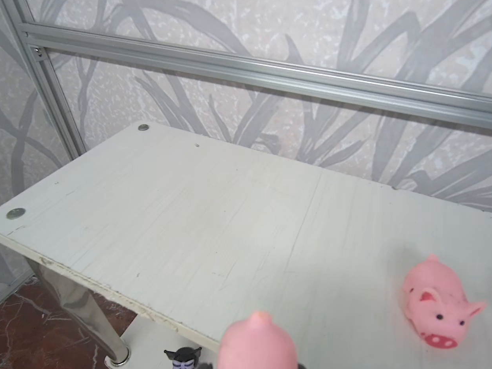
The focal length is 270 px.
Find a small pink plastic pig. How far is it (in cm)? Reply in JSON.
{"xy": [440, 311], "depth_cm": 14.6}
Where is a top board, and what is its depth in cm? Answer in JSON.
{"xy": [206, 230], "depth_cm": 21.4}
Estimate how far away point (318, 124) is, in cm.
44.0
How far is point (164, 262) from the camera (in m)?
0.191
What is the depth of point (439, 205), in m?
0.246
